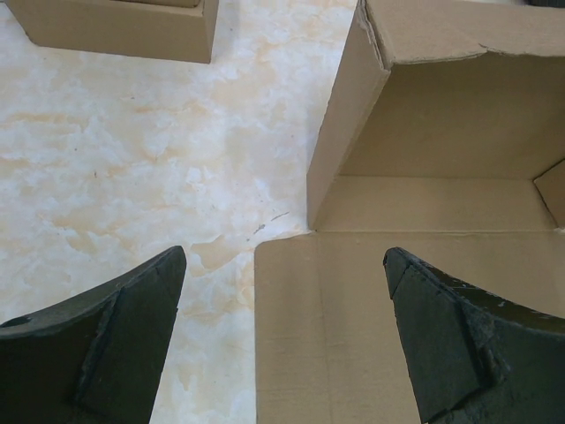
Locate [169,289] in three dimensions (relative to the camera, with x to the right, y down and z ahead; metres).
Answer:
(-0.045, 0.029, 0.130)

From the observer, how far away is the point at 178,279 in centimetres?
14.3

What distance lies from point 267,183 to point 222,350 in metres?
0.15

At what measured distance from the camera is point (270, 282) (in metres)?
0.30

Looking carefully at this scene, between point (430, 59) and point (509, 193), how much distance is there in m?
0.27

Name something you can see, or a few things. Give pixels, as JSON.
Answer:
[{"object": "paper box", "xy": [424, 256]}]

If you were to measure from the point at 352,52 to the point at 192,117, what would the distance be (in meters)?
0.20

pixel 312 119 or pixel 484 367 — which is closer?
pixel 484 367

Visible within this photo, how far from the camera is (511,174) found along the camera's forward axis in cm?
36.1

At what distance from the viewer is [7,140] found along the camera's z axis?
32.0 cm

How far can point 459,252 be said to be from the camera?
331 millimetres

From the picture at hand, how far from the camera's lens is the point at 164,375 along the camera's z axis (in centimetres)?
26.5

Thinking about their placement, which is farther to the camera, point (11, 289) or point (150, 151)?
point (150, 151)

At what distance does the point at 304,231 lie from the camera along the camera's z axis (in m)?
0.32

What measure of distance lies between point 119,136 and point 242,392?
0.851ft

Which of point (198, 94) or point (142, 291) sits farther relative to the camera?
point (198, 94)

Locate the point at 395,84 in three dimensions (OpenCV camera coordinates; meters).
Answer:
(0.077, -0.090, 0.242)

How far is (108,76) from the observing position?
0.36 m
